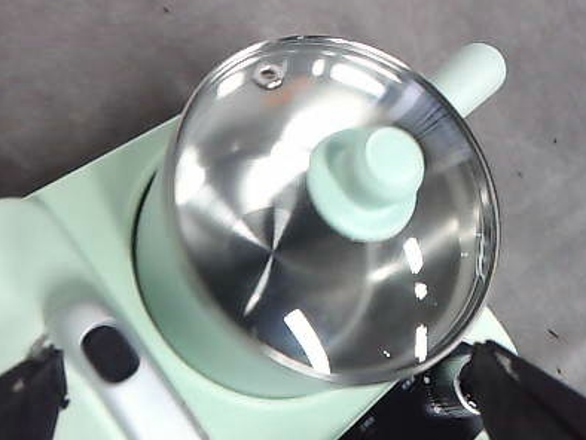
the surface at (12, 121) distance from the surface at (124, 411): 8.6 in
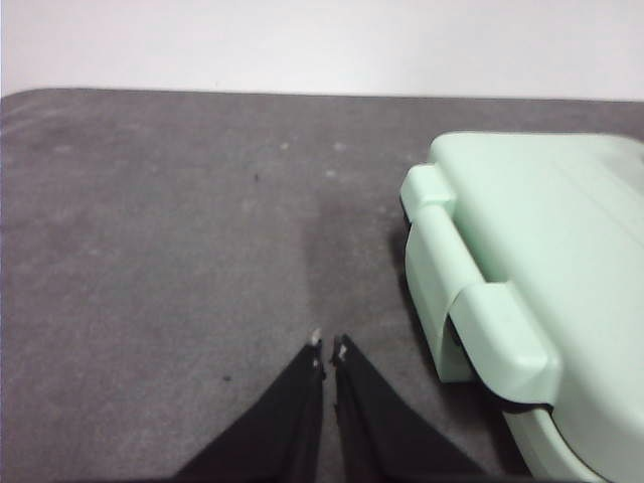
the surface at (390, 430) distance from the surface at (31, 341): 10.6 in
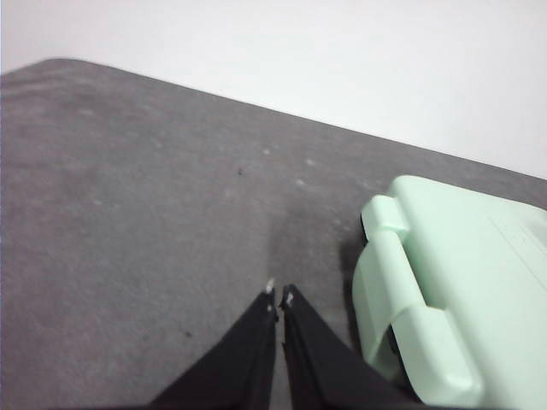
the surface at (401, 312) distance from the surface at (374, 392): 6.2 in
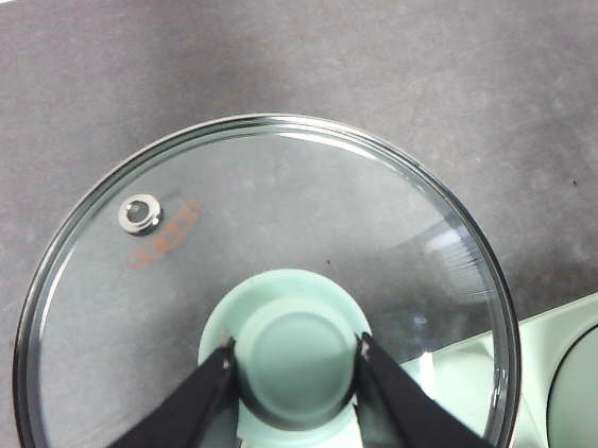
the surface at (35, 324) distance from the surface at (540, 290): 14.3 in
